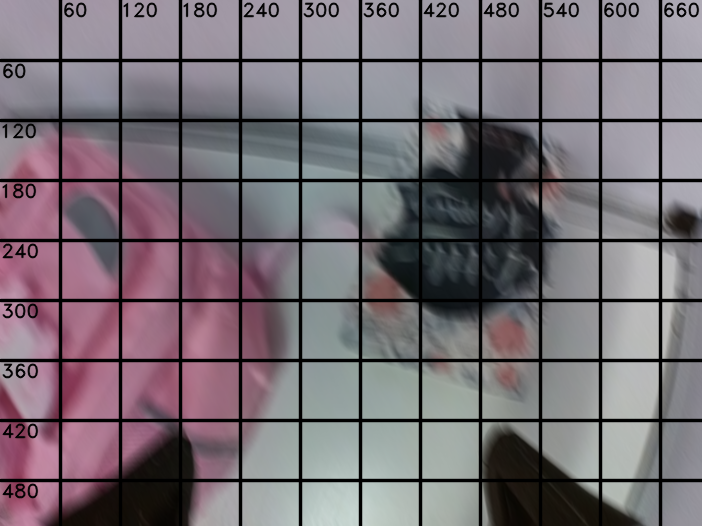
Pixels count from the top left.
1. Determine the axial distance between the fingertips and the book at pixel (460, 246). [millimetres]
168 mm
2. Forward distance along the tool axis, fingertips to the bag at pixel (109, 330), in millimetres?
107 mm
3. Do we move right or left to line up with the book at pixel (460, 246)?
right
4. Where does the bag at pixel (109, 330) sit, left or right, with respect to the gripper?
left
